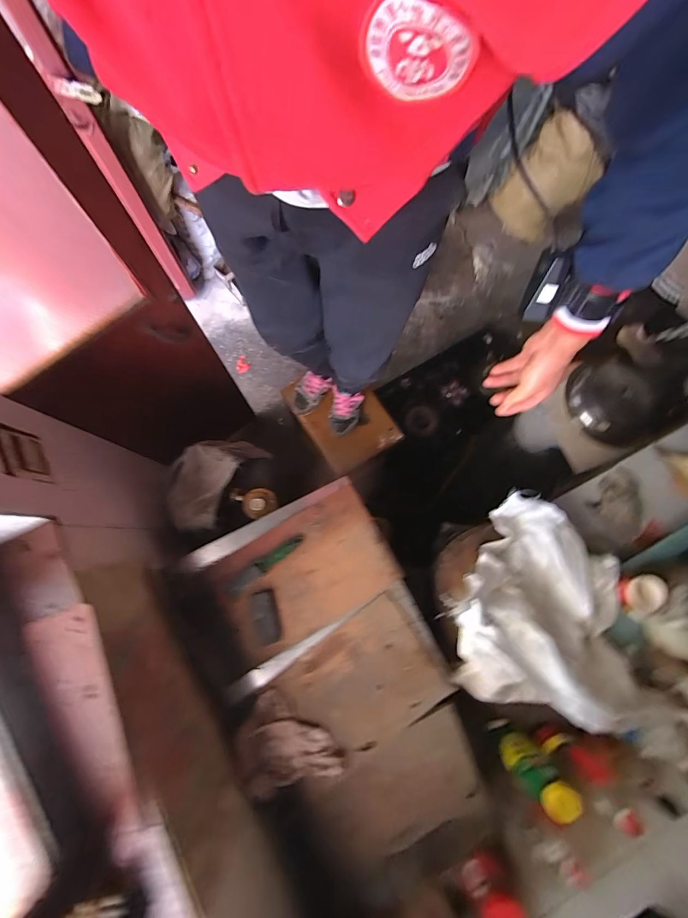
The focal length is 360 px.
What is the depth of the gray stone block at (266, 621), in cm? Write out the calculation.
Opposite edges: (260, 590), (271, 645)
Physical span ≈ 12.6 cm
Span in the image = √((271 - 260)² + (645 - 590)²) = 56 px
Depth = focal length × physical span / span in the image = 360 × 12.6 / 56 = 81.0 cm
